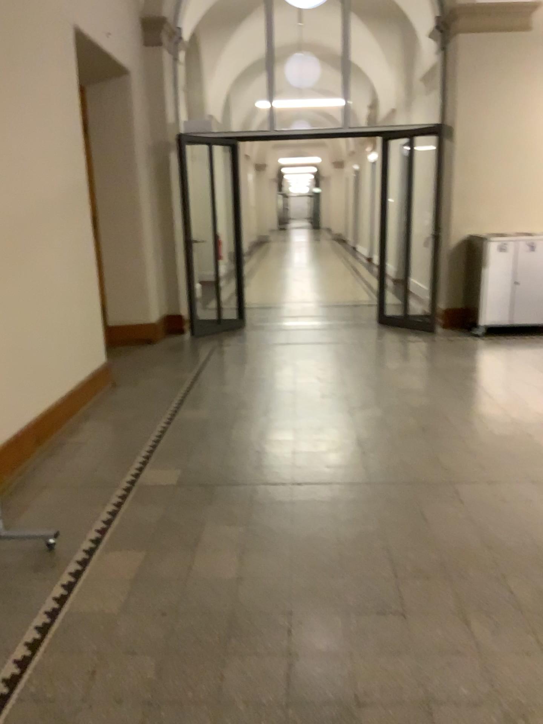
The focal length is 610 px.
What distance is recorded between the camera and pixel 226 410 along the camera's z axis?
428 cm

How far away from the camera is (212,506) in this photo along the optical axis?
2902mm

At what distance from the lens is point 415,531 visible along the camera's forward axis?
2621mm

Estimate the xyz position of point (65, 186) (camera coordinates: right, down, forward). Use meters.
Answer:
(-1.32, -1.07, 3.88)

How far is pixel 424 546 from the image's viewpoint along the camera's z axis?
251cm

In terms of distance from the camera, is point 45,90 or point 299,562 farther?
point 45,90

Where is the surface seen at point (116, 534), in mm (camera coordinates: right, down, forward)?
(-680, 795, 2670)

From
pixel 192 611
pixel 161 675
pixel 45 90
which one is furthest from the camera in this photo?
pixel 45 90

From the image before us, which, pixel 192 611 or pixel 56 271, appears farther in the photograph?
pixel 56 271

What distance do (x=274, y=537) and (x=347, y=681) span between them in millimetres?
853

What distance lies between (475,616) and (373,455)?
55.5 inches

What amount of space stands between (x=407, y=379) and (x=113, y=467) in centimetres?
249

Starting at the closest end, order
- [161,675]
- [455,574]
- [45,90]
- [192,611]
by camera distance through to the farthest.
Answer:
[161,675]
[192,611]
[455,574]
[45,90]

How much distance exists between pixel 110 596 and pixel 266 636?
24.5 inches

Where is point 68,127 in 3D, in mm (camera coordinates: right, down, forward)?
(-1328, -1488, 3975)

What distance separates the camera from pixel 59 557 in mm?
2500

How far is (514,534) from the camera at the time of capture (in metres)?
2.57

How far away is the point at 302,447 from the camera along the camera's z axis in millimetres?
3590

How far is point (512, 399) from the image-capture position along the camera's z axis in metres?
4.36

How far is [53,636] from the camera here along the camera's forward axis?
80.2 inches

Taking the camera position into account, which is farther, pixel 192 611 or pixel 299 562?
pixel 299 562

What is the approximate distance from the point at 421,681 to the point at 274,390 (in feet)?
9.78

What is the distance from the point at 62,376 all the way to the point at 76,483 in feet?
2.94
